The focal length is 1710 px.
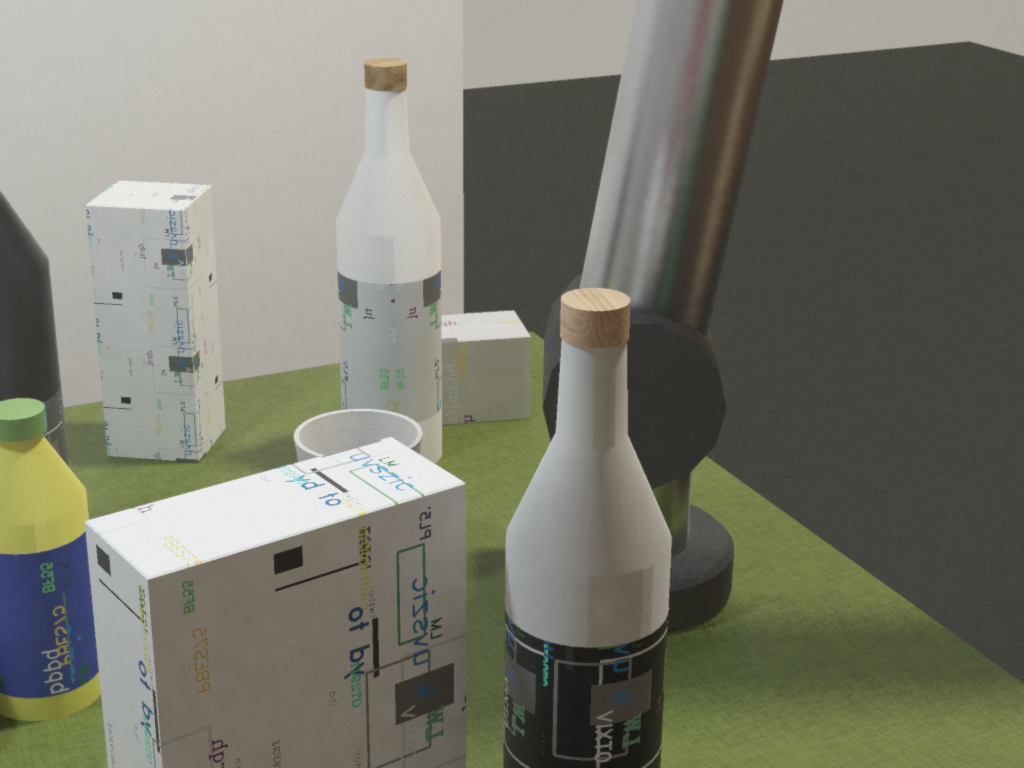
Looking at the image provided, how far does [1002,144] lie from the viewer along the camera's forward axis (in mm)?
5397

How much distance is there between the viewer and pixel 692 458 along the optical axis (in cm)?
102.7

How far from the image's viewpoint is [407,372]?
1252mm

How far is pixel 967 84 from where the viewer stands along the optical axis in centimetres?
621.4

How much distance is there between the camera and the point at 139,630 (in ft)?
2.33

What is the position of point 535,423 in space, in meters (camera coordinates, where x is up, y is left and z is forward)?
(-0.032, -0.019, 1.370)

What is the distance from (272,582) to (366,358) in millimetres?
531

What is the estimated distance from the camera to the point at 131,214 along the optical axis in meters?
1.23

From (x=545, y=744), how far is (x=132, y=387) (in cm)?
59.7

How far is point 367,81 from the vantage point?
1.20 m

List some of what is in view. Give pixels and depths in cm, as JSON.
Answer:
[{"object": "box", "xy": [157, 319], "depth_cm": 125.4}]

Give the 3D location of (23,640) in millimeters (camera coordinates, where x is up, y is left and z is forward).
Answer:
(-143, 272, 951)

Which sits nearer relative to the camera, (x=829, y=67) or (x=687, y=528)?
(x=687, y=528)

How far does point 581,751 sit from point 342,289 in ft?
1.77

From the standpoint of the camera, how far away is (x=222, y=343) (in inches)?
64.21

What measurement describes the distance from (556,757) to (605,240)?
34.4cm

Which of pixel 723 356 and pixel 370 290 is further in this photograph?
pixel 723 356

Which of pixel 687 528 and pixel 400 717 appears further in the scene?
pixel 687 528
